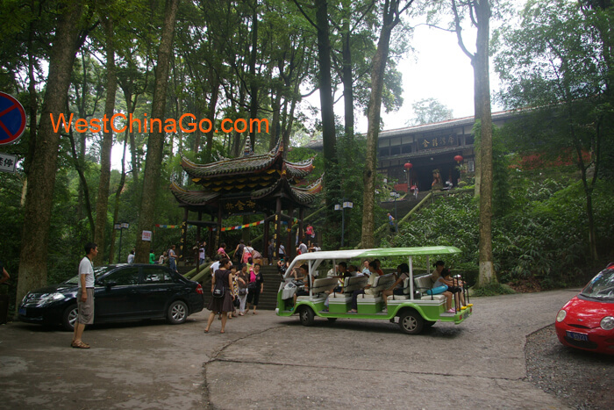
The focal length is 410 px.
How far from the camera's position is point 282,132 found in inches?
1160

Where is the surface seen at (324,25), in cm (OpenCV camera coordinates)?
(87, -907, 2055)

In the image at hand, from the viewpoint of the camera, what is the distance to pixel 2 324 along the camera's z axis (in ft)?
28.7

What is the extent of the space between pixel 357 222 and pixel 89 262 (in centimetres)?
1475

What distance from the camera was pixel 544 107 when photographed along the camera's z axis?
612 inches

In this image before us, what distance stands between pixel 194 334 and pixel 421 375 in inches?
197

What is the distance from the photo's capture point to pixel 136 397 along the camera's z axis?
4.48 metres

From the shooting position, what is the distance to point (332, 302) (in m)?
9.66

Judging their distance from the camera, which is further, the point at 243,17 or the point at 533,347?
the point at 243,17

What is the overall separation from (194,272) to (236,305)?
6.91 metres

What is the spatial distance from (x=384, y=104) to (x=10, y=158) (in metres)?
30.4

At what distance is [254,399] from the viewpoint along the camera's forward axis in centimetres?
457

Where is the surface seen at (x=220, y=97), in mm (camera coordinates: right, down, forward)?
(-6731, -8405, 31578)

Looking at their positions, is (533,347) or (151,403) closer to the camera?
(151,403)

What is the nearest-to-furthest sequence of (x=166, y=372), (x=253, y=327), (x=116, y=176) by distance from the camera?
(x=166, y=372), (x=253, y=327), (x=116, y=176)

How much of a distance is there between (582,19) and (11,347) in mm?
18974

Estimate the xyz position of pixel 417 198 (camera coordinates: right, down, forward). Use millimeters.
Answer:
(7786, -434, 28672)

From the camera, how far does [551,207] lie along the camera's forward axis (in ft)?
56.8

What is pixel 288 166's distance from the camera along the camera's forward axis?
64.6 ft

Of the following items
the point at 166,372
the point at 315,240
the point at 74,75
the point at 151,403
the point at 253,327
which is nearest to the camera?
the point at 151,403

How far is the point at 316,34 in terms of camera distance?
23.4m

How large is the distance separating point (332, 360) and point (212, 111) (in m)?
21.5

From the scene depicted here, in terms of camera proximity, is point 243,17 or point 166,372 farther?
point 243,17
